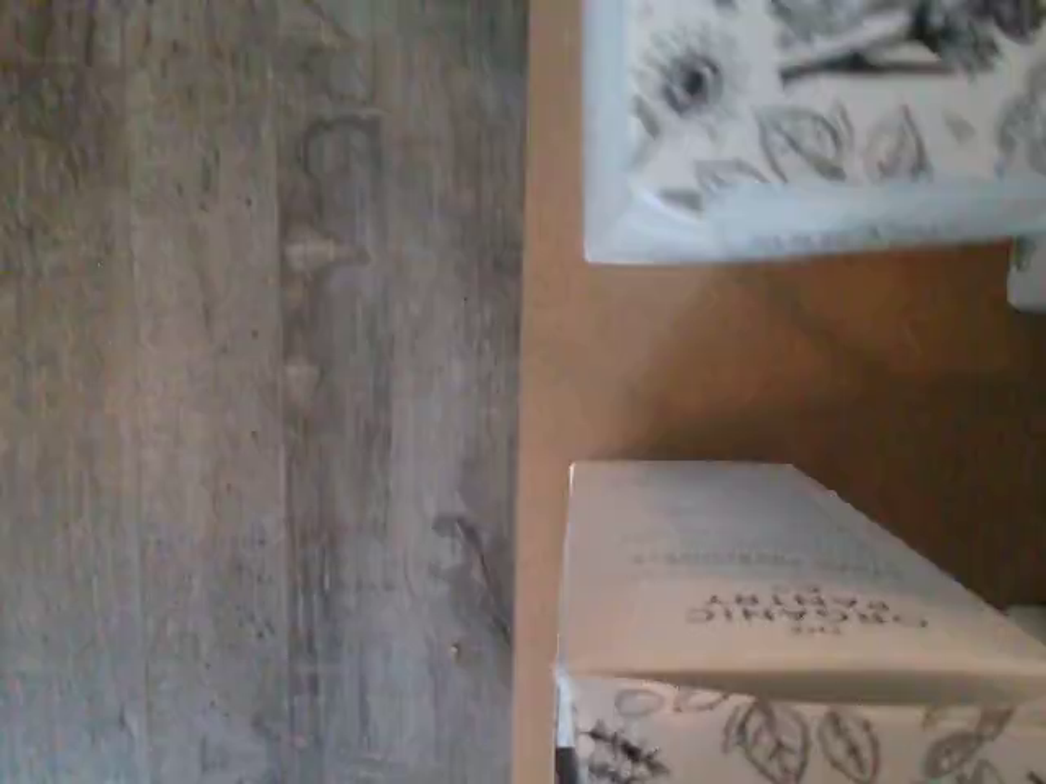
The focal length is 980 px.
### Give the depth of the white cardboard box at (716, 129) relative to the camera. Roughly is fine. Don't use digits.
twelve centimetres

